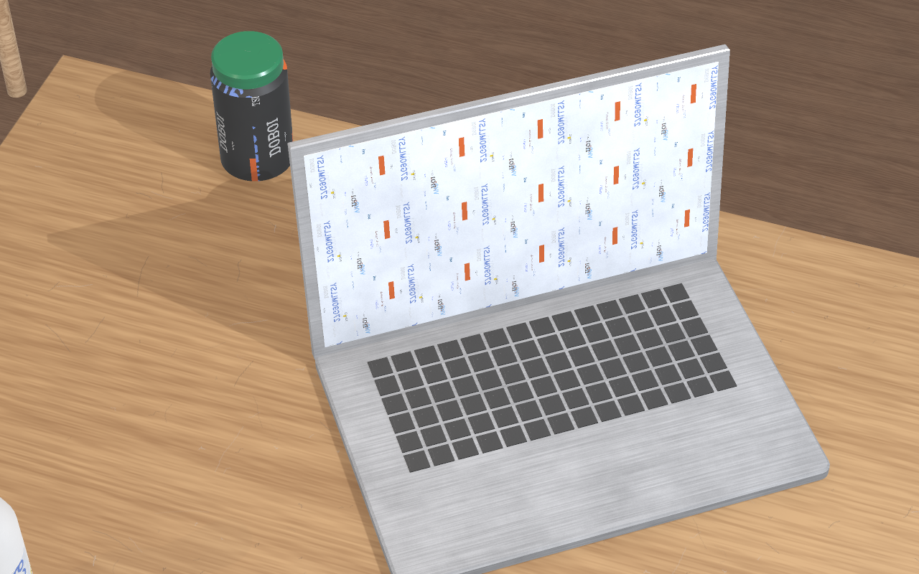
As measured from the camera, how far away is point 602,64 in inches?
116.41

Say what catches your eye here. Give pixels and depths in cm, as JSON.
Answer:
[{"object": "laptop", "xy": [540, 318], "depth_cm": 160.0}]

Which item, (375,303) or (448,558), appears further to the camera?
(375,303)

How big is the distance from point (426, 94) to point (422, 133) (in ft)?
4.786

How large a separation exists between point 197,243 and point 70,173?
0.462ft

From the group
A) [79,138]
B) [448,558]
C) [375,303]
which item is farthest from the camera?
[79,138]

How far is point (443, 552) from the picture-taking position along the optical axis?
1454 mm

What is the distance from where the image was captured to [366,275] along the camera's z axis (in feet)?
5.039

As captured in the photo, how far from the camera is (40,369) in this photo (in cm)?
158.1

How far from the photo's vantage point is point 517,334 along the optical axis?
5.213ft

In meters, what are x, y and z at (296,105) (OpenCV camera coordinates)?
(-0.233, -0.260, 2.899)

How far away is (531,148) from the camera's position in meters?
1.508

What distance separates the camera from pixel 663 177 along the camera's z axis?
5.146 feet

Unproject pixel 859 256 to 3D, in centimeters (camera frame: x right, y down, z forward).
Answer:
(32.8, -2.5, 166.2)

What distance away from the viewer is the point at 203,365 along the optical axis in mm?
1584

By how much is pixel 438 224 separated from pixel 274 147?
224 mm

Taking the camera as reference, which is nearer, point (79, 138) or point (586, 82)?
point (586, 82)

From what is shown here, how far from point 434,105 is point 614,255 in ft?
4.348
